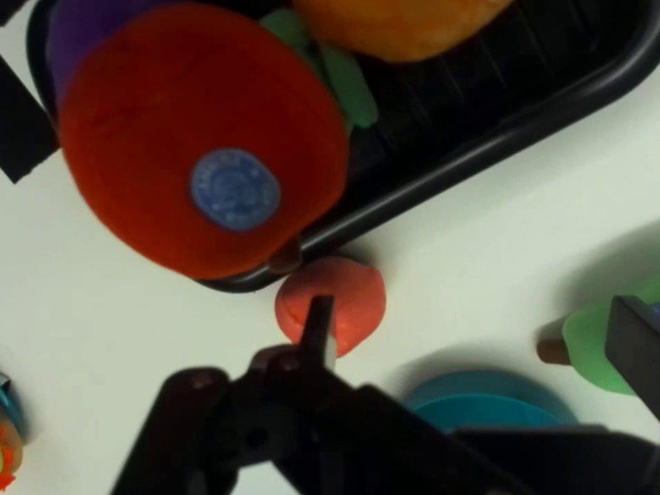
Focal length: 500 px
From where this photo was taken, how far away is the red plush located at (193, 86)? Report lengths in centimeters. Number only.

12.4

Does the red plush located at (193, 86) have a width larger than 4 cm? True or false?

True

